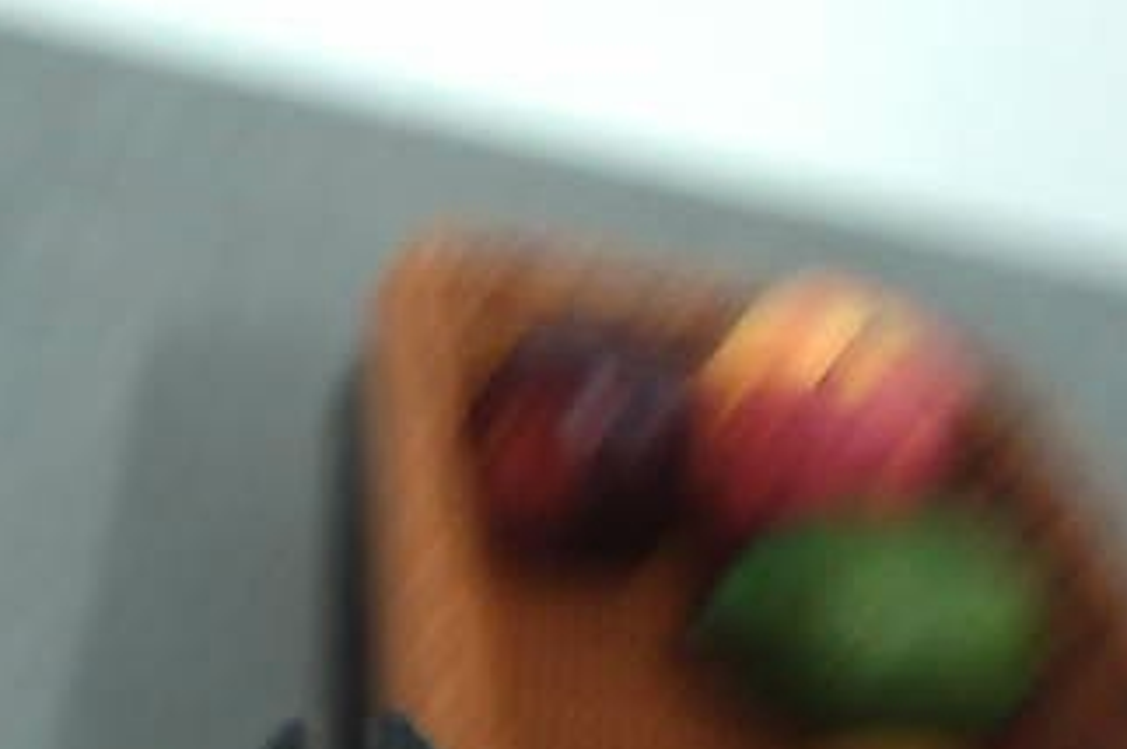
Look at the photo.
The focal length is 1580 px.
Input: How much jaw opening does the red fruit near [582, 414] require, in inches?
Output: About 2.1 in.
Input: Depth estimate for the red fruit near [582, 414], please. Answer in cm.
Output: About 40.4 cm.
